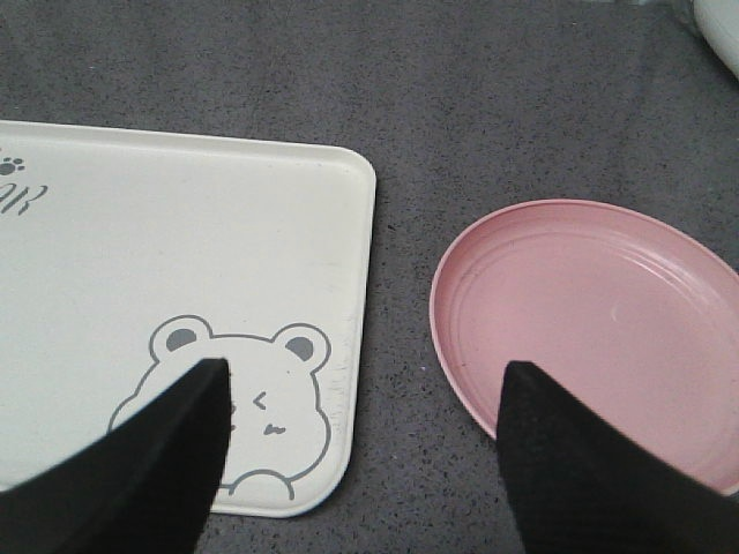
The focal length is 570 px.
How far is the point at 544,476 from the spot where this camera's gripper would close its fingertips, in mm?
39

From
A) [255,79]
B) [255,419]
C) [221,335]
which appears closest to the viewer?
[255,419]

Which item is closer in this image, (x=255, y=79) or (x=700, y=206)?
(x=700, y=206)

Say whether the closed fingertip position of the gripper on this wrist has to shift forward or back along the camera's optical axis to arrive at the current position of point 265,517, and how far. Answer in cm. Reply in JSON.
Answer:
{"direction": "forward", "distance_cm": 15.7}

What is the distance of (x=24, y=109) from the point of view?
472mm

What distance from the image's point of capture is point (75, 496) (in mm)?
68

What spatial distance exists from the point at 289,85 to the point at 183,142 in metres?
0.12

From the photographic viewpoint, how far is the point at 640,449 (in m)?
0.09

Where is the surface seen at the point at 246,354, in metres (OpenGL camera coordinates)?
(-0.071, -0.056, -0.330)

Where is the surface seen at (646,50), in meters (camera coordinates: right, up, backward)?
(0.275, 0.207, -0.572)

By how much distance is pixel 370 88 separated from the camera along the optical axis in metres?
0.51

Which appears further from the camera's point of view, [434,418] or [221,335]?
[221,335]

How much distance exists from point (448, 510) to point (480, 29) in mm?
476

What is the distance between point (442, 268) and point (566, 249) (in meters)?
0.09

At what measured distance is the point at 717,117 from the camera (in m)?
0.50

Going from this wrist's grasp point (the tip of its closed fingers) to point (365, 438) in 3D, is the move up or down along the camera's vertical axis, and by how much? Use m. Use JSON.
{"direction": "down", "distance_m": 0.066}

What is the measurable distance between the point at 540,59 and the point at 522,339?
0.33 metres

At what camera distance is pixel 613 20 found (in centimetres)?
60.7

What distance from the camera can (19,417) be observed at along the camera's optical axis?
0.995 ft

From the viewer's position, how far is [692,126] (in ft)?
1.62

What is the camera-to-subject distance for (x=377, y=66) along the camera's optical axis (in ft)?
1.75

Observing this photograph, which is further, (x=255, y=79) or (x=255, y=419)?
(x=255, y=79)

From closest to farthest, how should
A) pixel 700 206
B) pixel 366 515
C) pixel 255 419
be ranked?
pixel 366 515 < pixel 255 419 < pixel 700 206

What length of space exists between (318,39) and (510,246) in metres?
0.31

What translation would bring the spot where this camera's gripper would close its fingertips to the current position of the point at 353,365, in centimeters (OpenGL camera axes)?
(-0.9, -2.9, -19.5)

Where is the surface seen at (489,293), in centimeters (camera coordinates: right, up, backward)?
(7.5, -2.2, -35.8)

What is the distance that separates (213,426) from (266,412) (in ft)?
0.70
